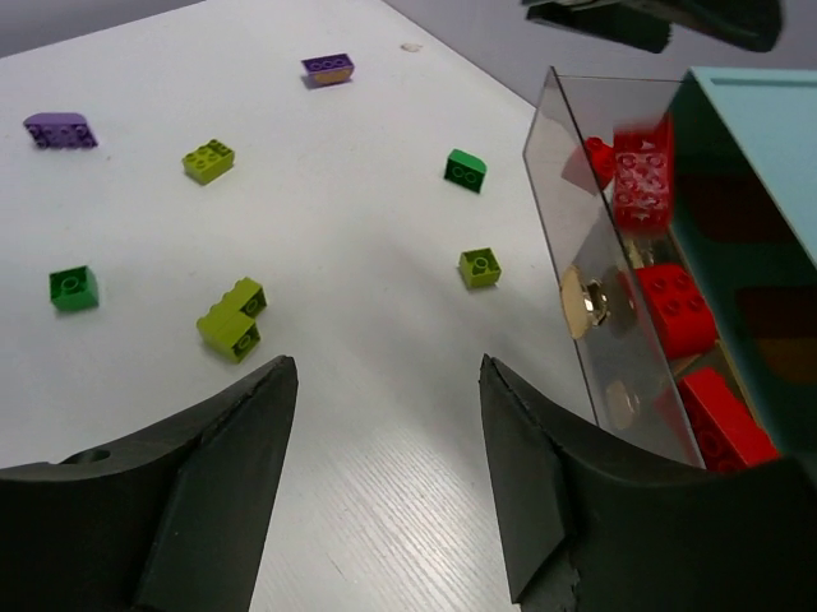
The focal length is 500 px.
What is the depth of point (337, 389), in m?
0.434
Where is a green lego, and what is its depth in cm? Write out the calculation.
Location: (211, 160)
Opposite edges: (187, 175), (230, 149)
Span in the image = sqrt((230 - 187)^2 + (175 - 149)^2) = 50 px
Actual span ≈ 5.4 cm
Distance from the camera = focal length * actual span / span in the image = 500 * 5.4 / 50 = 54.0 cm
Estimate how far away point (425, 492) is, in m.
0.394
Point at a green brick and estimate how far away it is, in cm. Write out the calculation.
Location: (466, 171)
Opposite edges: (447, 162), (483, 178)
Span in the image = sqrt((483 - 447)^2 + (178 - 162)^2) = 39 px
Actual span ≈ 4.5 cm
Distance from the camera = focal length * actual span / span in the image = 500 * 4.5 / 39 = 57.7 cm
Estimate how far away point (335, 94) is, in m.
0.654
